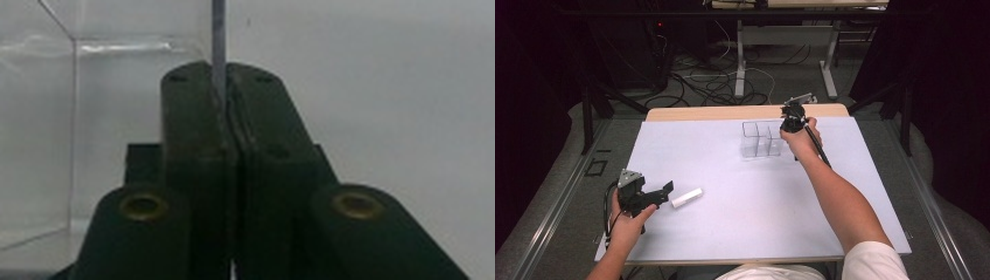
| pixel (347, 164) minus pixel (132, 254) depth | 11.6 cm |
| pixel (178, 56) minus pixel (172, 273) depth | 12.0 cm |
| depth of pixel (415, 150) | 18.1 cm |
| pixel (33, 64) camera depth | 17.9 cm |
| pixel (77, 183) z distance from camera | 17.2 cm |
